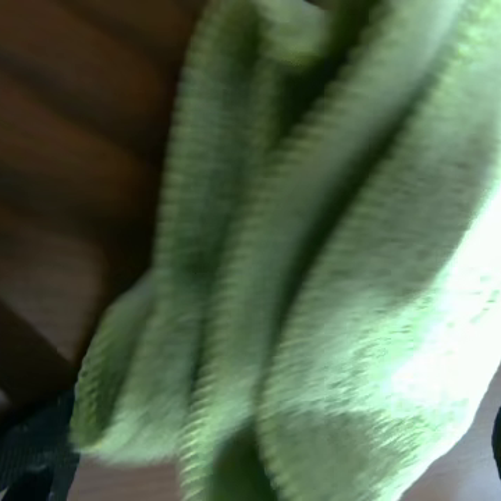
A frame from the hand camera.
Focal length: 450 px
* **the cloth seen at <388, 192> lateral side vs the fingertips:** Right
* **TCP approach offset of the cloth seen at <388, 192>:** 9 mm
